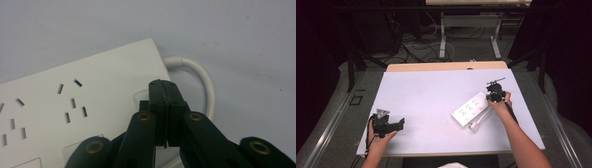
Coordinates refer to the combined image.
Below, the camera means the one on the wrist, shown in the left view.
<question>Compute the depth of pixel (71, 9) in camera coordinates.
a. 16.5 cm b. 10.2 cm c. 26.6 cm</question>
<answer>a.</answer>
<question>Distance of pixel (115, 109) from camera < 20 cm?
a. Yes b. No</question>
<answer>a.</answer>
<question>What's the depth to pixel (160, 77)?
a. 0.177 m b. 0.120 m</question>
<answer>b.</answer>
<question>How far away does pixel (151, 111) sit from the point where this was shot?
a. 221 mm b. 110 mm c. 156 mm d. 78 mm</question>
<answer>d.</answer>
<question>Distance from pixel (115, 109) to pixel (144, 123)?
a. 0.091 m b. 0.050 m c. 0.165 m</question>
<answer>b.</answer>
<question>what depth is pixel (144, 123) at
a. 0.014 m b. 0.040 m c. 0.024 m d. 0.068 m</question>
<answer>d.</answer>
